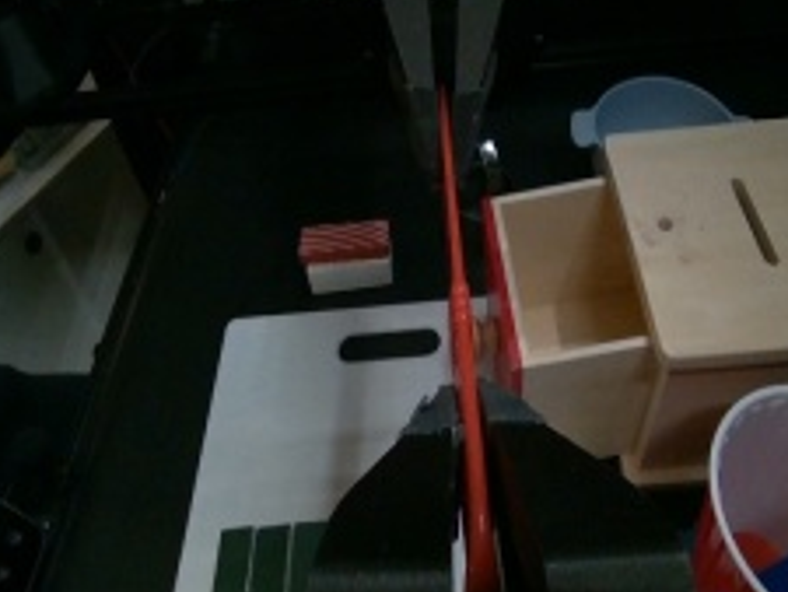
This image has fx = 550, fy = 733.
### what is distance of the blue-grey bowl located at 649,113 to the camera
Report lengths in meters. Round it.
0.52

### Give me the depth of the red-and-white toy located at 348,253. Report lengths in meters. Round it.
0.43

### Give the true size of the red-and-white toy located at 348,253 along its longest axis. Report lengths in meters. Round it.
0.07

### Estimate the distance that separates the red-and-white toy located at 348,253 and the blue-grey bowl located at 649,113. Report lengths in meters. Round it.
0.31

